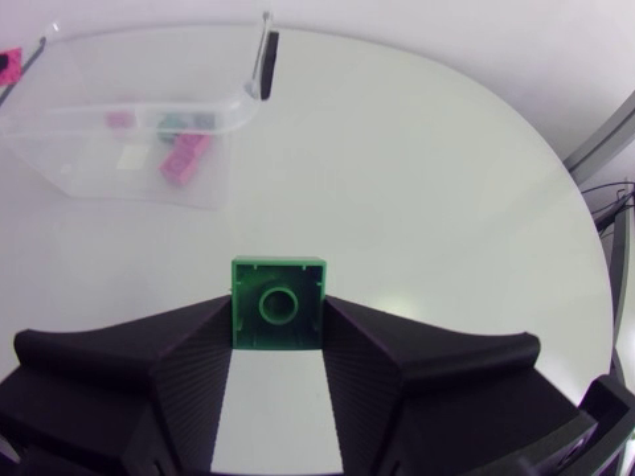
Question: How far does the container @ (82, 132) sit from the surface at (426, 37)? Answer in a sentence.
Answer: Going straight from the surface at (426, 37) to the container @ (82, 132) covers 641 mm.

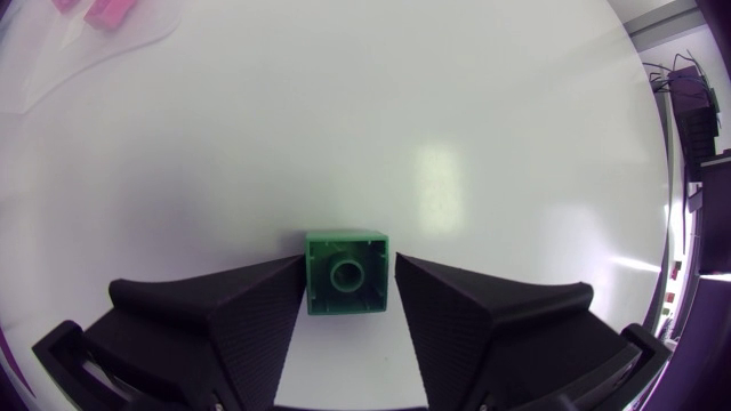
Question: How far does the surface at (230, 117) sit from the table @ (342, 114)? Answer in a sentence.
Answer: Going straight from the table @ (342, 114) to the surface at (230, 117) covers 54 mm.

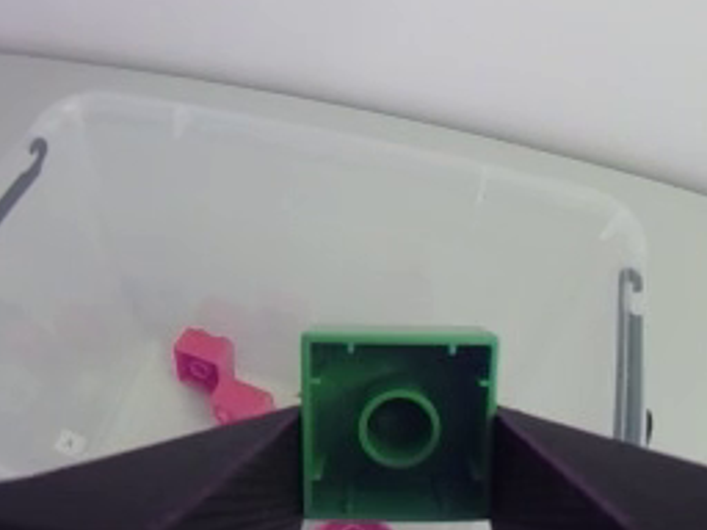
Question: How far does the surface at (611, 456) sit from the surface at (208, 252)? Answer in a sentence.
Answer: Going straight from the surface at (208, 252) to the surface at (611, 456) covers 284 mm.

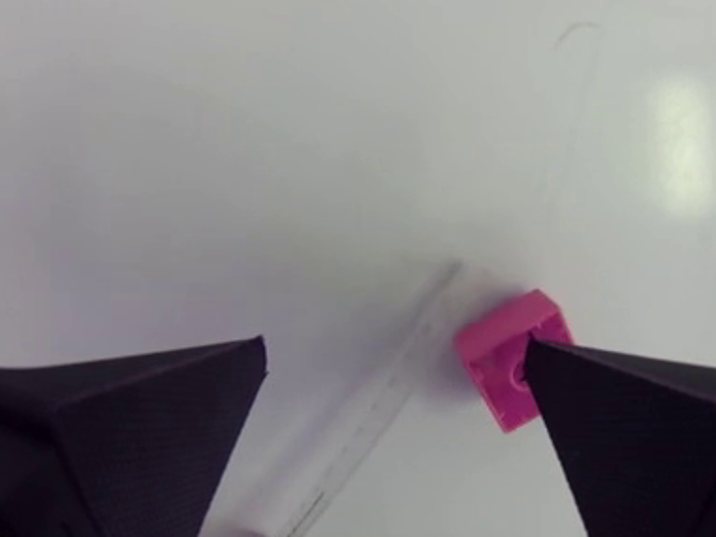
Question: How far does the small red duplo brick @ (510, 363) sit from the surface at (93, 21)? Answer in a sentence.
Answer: Going straight from the surface at (93, 21) to the small red duplo brick @ (510, 363) covers 191 mm.

